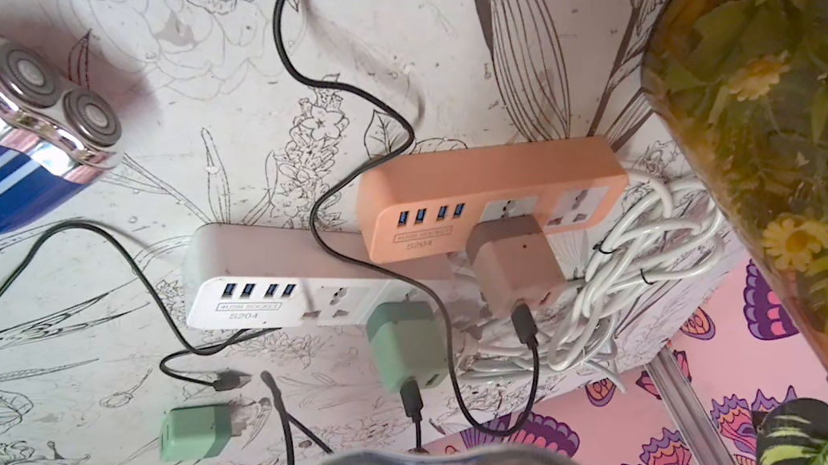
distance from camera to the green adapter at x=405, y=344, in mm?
around 324 millimetres
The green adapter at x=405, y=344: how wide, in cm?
around 4.5 centimetres
